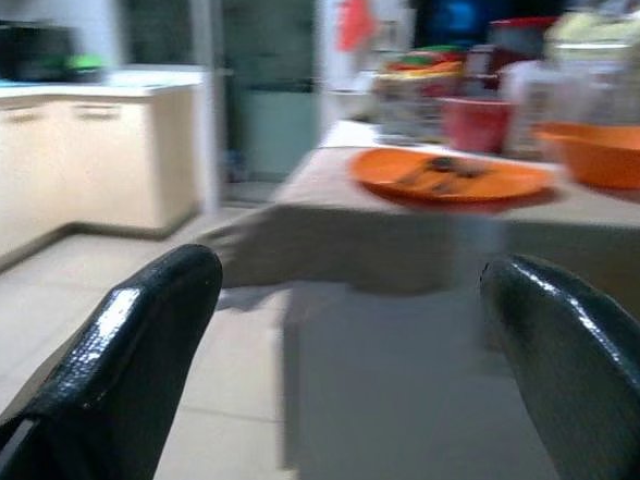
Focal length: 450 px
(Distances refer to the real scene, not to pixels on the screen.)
- point-to-point distance the point at (143, 369)–the point at (409, 87): 76 cm.
- front-most of the point at (315, 304), the point at (288, 455): The point at (315, 304).
- the point at (113, 355) depth: 6 cm.
- the point at (315, 468) vs the point at (491, 225) nearer: The point at (491, 225).
